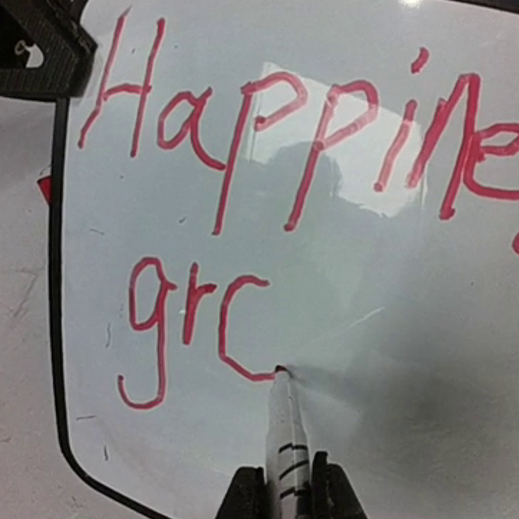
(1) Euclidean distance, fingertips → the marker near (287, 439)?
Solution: Approx. 1.1cm.
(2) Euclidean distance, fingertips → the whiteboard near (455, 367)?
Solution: Approx. 5.7cm.
